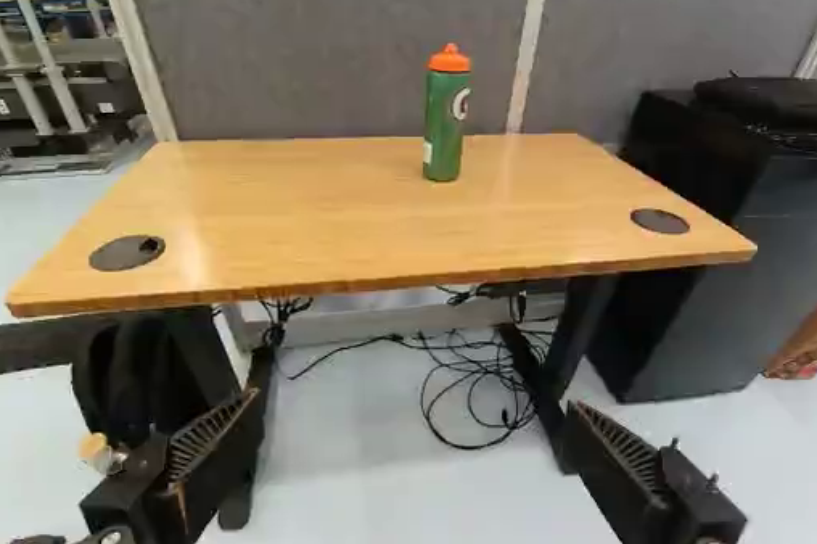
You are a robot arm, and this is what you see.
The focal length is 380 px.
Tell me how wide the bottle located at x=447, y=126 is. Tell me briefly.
6.9 cm or so.
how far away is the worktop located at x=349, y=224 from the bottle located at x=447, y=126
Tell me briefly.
About 26.1 cm apart.
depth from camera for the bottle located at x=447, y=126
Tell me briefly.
Roughly 66.9 cm from the viewpoint.
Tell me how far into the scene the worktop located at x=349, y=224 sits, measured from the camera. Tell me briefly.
Looks like 59.1 cm.
